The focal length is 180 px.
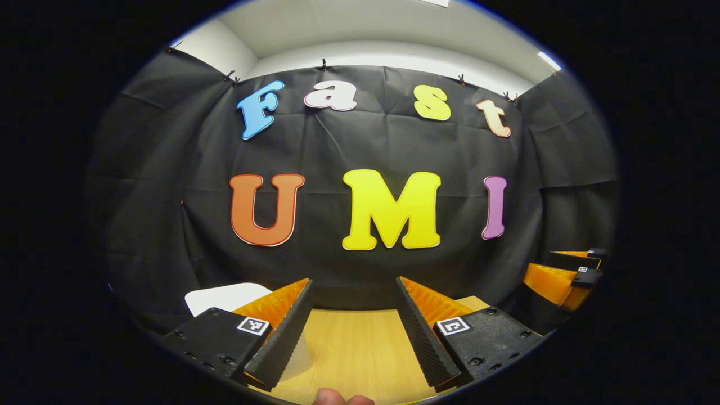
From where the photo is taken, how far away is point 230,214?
0.550 meters

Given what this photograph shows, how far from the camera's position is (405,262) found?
57.9 centimetres

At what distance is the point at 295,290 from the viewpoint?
0.121 meters

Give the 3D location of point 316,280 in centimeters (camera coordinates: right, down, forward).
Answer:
(-15.0, 29.2, 56.5)

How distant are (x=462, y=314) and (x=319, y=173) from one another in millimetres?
587

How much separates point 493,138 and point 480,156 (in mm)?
151

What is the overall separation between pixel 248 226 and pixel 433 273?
0.701 meters

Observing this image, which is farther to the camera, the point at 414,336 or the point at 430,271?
the point at 430,271

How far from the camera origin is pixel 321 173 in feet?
1.938

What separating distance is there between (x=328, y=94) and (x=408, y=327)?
85.9 centimetres

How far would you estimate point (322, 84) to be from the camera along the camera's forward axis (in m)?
0.633

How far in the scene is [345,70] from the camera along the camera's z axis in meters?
0.637

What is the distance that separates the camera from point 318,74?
633mm

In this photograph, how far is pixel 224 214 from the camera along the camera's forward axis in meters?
0.545

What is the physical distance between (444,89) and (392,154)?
1.812 feet

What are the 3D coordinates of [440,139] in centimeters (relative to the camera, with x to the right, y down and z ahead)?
(32.6, -30.7, 62.4)

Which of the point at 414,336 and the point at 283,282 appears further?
the point at 283,282

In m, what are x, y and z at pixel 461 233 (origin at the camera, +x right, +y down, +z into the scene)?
(0.381, 0.113, 0.588)

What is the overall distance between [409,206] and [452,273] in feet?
1.186

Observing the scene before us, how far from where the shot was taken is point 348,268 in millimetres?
570
